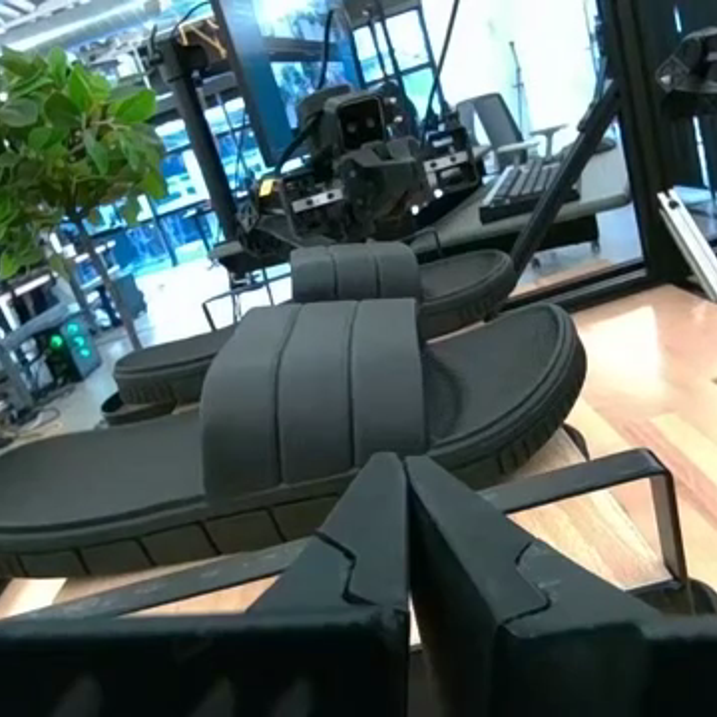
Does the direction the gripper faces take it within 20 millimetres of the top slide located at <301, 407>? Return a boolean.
False
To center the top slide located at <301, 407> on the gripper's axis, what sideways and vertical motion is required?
It's 2.4 centimetres left and 2.9 centimetres down in the gripper's frame.
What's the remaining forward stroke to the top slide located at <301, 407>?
Around 9.6 centimetres forward.
